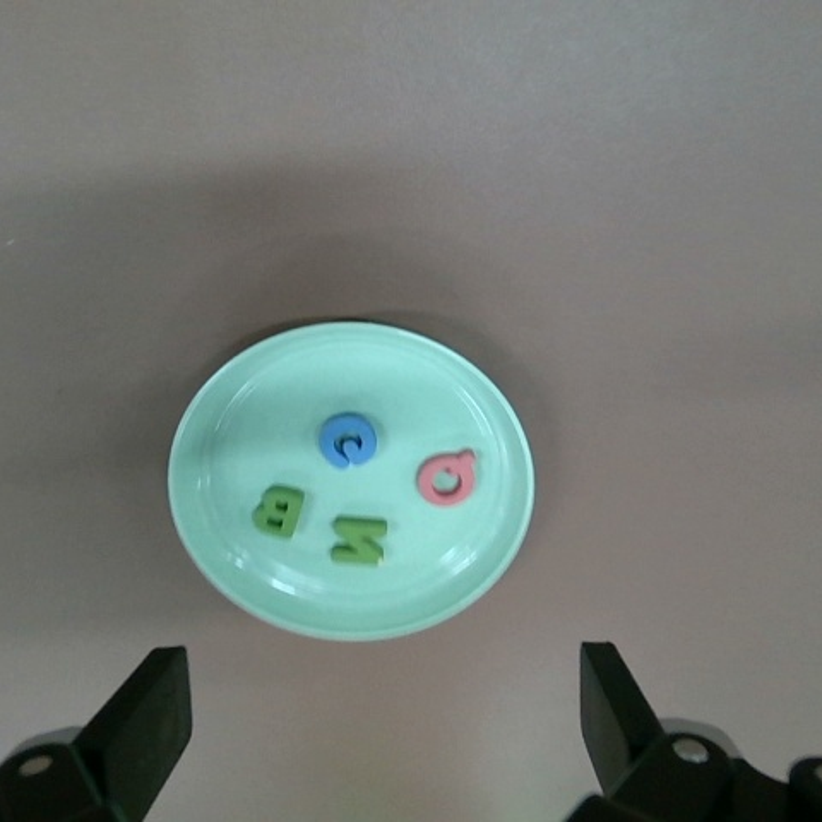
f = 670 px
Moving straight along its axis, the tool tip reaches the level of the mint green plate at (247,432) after 20.9 cm.
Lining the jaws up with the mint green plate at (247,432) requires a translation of 8.8 cm to the left and 2.5 cm up.
